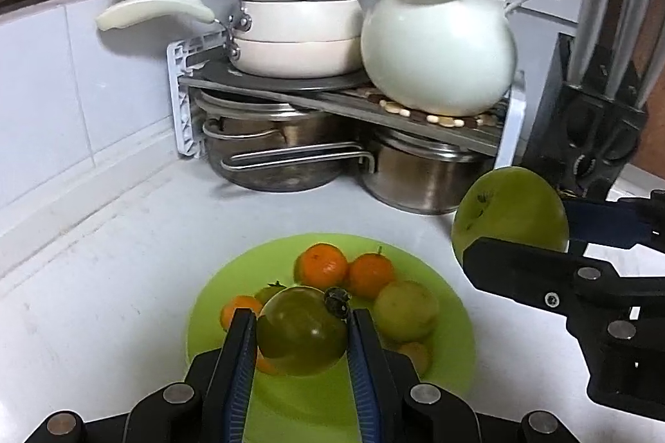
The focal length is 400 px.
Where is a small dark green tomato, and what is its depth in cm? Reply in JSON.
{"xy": [300, 330], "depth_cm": 10.9}
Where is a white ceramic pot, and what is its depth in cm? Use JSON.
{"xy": [438, 40], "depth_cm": 28.9}
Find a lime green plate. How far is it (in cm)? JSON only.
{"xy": [447, 362], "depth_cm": 26.5}
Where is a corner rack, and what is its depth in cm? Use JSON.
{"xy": [345, 92], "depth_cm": 39.6}
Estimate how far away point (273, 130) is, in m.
0.409
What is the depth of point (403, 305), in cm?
27.3
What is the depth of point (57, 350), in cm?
27.5
